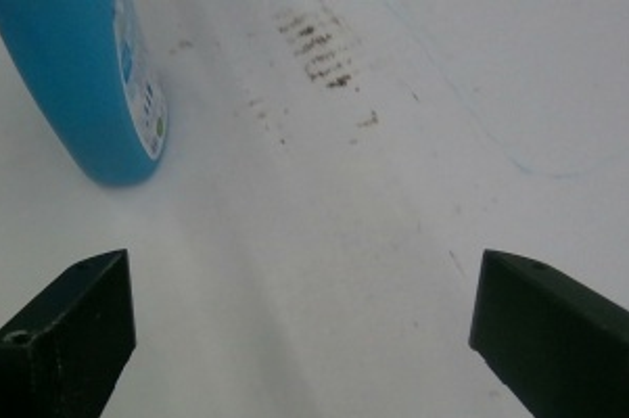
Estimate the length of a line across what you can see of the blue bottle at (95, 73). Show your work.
True span ≈ 5.5 cm
Endpoints: (38, 103), (144, 48)
Span in pixels = √((144 - 38)² + (103 - 48)²) = 119 px
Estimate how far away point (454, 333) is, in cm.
22.8
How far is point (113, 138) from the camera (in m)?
0.213
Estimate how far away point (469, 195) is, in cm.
25.4
